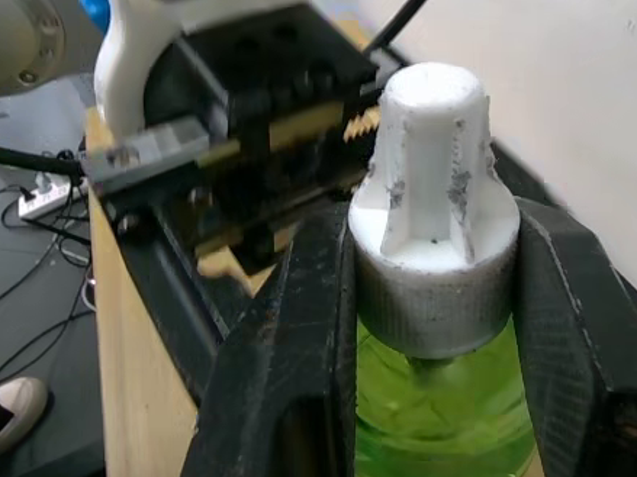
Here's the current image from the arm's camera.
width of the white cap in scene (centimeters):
2.5
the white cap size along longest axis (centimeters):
4.3
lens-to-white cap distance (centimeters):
7.8
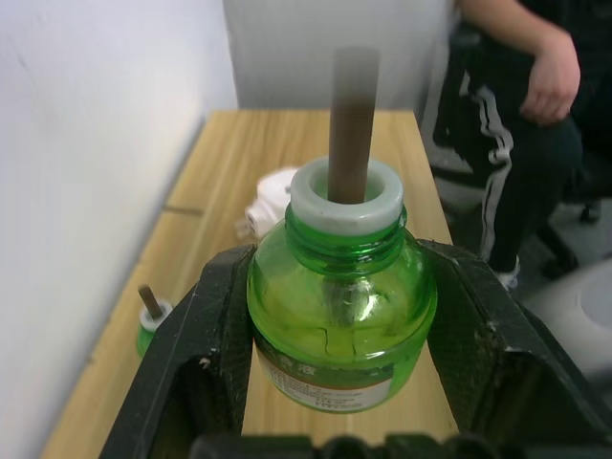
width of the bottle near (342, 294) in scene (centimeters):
3.8
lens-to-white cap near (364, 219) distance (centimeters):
6.3
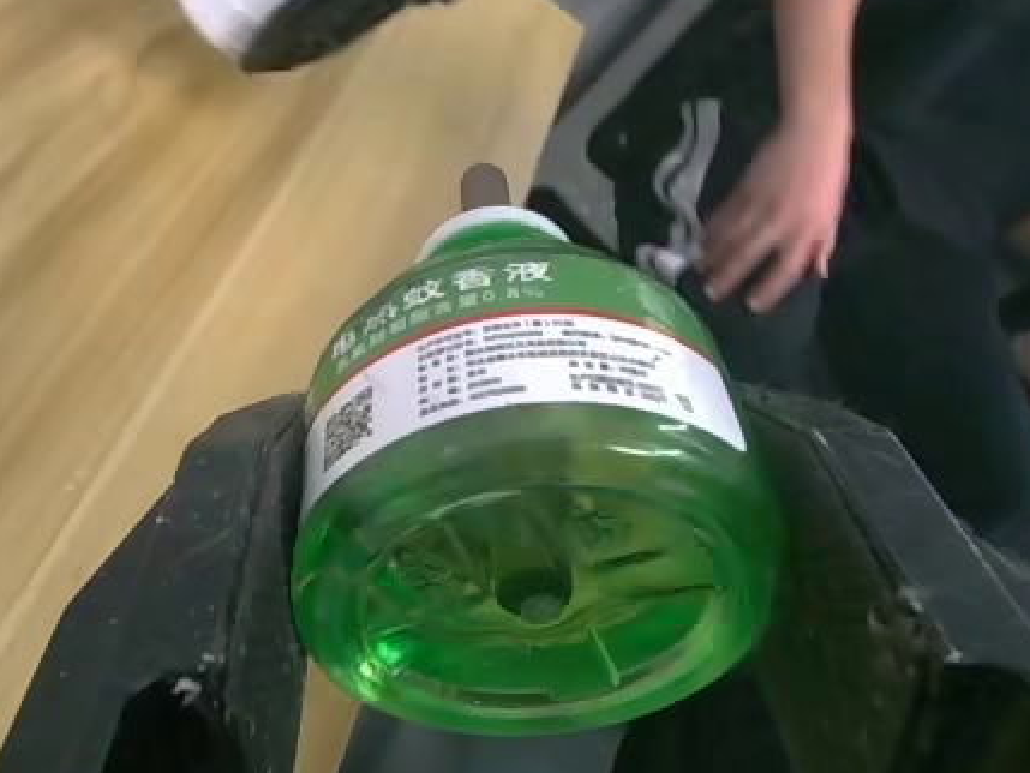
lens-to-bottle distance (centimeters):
7.5
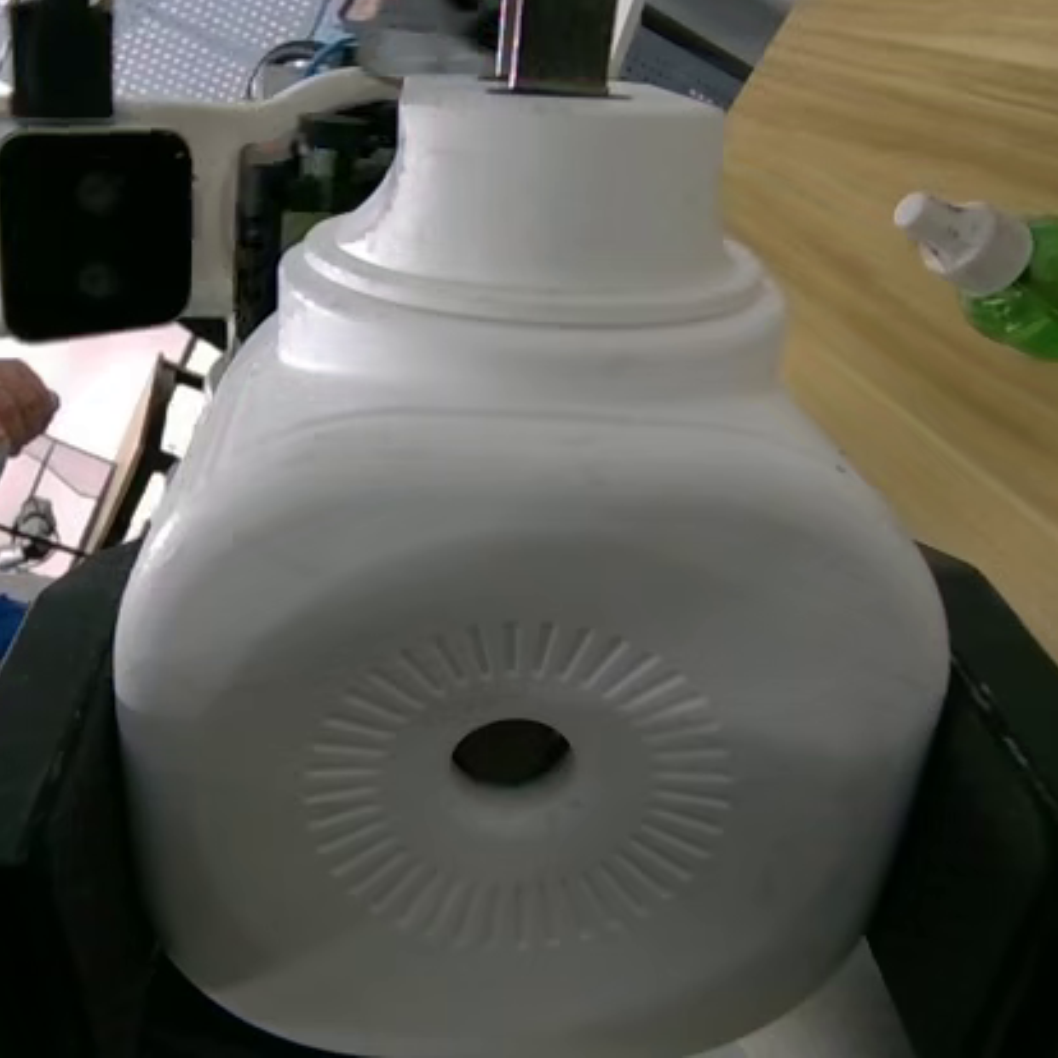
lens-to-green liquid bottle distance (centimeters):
33.3
